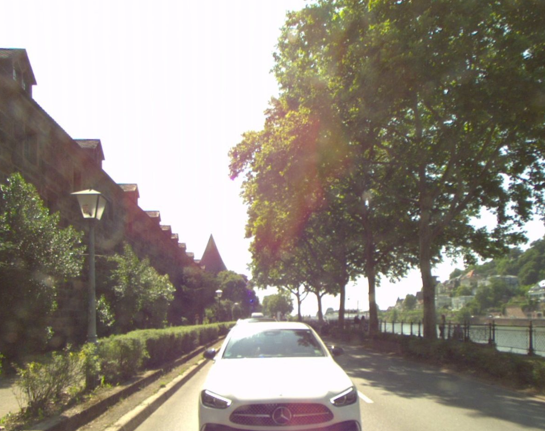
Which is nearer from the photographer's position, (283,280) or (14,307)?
(14,307)

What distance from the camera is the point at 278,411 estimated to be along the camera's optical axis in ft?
12.6

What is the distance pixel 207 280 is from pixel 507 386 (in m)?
34.0

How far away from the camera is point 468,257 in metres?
29.9

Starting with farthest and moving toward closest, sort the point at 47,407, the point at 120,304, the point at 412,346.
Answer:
the point at 120,304 > the point at 412,346 > the point at 47,407

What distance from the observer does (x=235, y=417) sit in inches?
151

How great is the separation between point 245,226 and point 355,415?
137ft

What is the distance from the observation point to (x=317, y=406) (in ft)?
13.1

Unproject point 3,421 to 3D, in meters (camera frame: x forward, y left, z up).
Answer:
(5.45, 3.93, -2.91)

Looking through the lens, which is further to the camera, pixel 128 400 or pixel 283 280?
pixel 283 280

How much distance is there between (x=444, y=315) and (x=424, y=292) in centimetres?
1002

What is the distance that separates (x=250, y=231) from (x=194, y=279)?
736 cm

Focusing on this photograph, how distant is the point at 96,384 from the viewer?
703 centimetres

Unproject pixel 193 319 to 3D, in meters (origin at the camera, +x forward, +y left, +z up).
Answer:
(38.52, 7.55, -9.66)

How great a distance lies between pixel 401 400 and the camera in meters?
7.86

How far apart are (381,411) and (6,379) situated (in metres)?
8.77

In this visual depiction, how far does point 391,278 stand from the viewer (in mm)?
44989

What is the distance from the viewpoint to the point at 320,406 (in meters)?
4.00

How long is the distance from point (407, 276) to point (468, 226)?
730 inches

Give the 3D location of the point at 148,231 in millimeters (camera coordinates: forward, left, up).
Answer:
(31778, 9317, -1254)

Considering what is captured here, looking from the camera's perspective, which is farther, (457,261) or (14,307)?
(457,261)

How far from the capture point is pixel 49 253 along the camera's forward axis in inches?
436

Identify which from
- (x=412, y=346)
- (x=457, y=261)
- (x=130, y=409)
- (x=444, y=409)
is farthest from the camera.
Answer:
(x=457, y=261)
